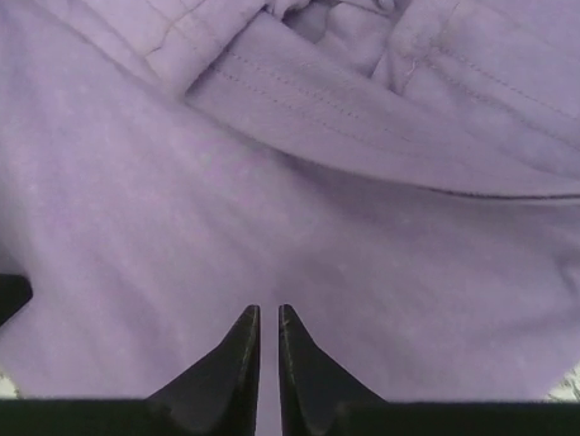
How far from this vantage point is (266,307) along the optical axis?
175mm

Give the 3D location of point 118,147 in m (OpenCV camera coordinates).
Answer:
(-0.063, -0.026, 0.183)

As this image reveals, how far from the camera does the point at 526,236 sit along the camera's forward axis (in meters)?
0.15

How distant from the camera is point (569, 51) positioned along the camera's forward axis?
5.95 inches

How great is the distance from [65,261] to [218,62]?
9.7 centimetres

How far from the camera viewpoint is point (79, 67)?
0.18 metres

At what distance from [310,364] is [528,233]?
0.295 feet

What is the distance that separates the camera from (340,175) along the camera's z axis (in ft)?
0.54

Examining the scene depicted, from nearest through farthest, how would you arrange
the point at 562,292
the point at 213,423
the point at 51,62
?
the point at 213,423 → the point at 562,292 → the point at 51,62

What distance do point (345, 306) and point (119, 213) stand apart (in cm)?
9.0

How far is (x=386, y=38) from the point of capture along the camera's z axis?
0.16 meters

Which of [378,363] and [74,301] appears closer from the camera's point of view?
[378,363]

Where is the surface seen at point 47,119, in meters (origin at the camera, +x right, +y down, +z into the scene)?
(-0.092, -0.037, 0.187)

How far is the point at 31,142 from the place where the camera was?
0.19 meters

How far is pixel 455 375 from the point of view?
0.527 feet

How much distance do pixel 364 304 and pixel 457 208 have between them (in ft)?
0.14

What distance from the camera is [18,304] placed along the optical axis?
0.621 ft

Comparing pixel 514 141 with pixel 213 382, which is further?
pixel 514 141

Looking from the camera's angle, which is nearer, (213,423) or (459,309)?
(213,423)

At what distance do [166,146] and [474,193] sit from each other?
0.10 m

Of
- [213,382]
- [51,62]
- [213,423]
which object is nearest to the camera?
[213,423]

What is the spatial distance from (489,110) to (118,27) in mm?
120

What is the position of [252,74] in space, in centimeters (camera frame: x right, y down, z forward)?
(-1.2, -4.4, 15.8)
